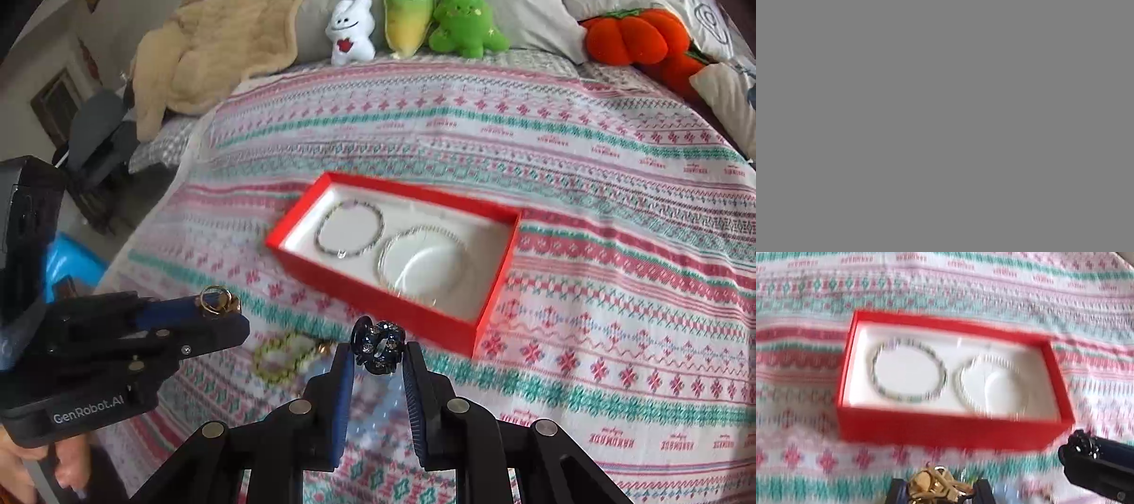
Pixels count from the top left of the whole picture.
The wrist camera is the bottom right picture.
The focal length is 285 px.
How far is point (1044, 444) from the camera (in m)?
0.237
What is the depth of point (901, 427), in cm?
19.4
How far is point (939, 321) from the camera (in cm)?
22.8
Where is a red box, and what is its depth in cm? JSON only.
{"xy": [950, 433], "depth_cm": 20.5}
